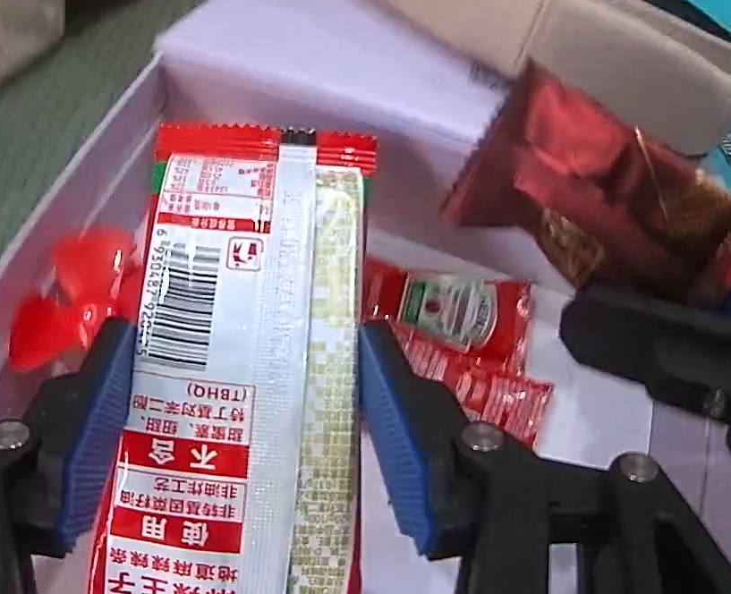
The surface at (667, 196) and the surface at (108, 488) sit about thirteen centimetres from each other.
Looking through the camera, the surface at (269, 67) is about sixteen centimetres away.
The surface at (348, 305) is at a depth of thirteen centimetres.
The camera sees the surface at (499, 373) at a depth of eighteen centimetres.
